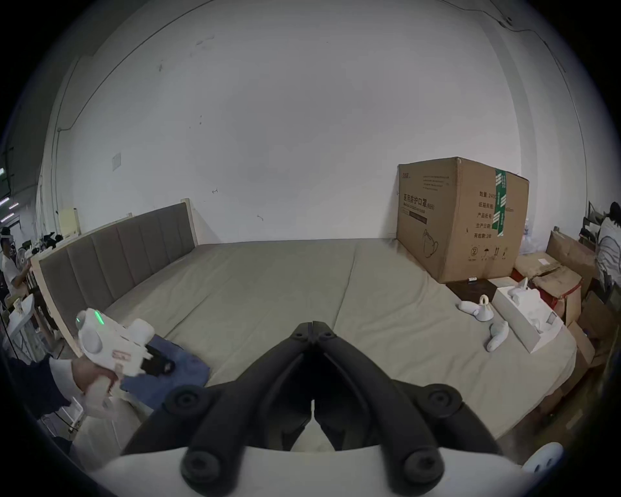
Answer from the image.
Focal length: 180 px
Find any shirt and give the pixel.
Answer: (187, 370)
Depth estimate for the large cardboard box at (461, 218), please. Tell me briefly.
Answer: 0.526 meters, roughly.
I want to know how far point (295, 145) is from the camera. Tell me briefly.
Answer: It's 1.035 meters away.
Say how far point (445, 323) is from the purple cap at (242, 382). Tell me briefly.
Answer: I can't spot any purple cap.
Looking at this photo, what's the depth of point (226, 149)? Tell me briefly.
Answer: Around 1.058 meters.
